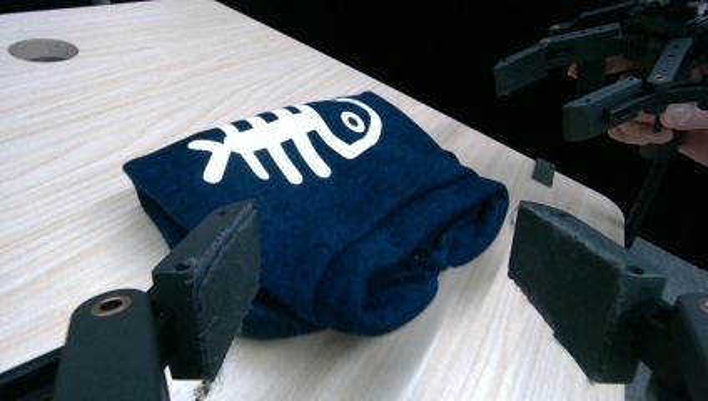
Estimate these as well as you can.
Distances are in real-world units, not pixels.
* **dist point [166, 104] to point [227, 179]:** 16.7 cm
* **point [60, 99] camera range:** 28.2 cm
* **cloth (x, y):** [334, 208]
